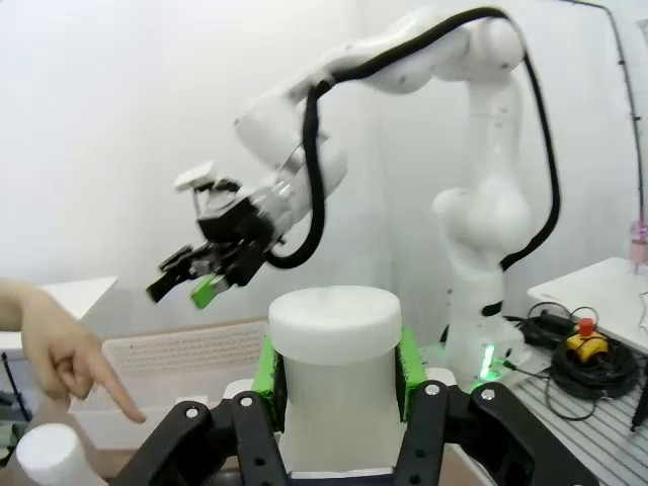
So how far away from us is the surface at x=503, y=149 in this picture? 58.9cm.
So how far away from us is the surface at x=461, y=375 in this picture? 69.8cm.
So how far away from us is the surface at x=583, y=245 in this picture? 159.6cm.
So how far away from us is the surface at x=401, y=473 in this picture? 7.5cm.
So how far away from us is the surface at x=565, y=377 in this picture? 62.4cm.
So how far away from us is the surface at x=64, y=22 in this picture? 101.1cm.
